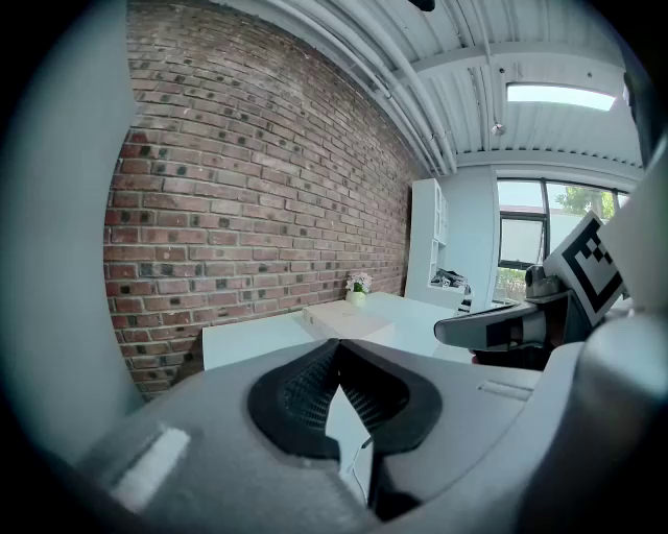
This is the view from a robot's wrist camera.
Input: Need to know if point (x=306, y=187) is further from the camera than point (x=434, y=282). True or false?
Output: False.
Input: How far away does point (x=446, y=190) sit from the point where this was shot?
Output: 2.18 meters.
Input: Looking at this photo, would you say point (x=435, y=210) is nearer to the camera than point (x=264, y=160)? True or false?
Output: False.
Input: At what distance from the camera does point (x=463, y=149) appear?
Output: 1.79 meters.
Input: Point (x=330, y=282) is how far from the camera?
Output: 0.93 meters.
